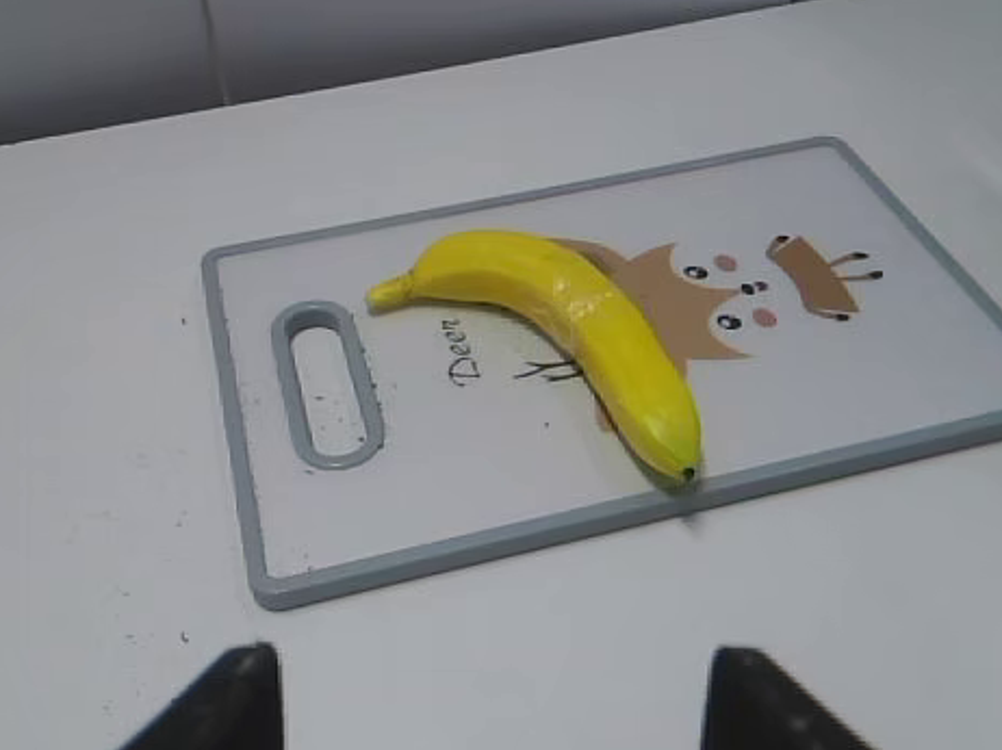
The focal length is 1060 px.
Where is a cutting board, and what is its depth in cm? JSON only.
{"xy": [426, 441], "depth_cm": 45.8}
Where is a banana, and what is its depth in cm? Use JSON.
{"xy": [525, 274], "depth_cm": 48.5}
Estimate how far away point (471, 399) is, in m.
0.47
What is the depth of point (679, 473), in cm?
42.0
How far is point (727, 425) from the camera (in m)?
0.46
